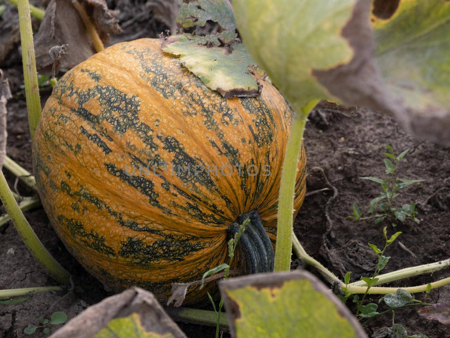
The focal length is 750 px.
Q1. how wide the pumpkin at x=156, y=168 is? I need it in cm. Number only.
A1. 27.7

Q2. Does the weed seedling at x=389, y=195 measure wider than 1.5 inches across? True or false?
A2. true

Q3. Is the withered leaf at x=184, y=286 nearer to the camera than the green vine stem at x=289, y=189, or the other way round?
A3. green vine stem

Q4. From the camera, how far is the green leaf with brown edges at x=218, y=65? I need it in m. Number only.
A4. 0.779

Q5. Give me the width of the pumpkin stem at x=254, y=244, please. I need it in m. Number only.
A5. 0.034

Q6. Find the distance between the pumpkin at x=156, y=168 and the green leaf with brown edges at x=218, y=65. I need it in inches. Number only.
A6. 5.2

